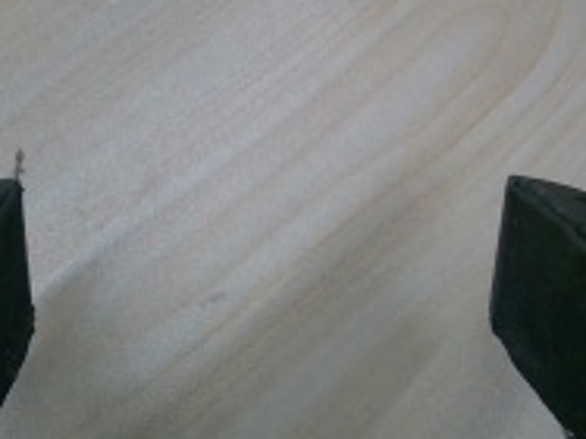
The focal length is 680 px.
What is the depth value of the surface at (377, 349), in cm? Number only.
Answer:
12.1
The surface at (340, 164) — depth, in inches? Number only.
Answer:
5.2
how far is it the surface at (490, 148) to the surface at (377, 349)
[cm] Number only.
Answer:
4.6
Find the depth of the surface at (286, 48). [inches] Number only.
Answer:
5.4
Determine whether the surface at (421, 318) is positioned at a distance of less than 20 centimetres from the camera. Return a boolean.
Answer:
True
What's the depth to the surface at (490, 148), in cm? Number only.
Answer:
13.7
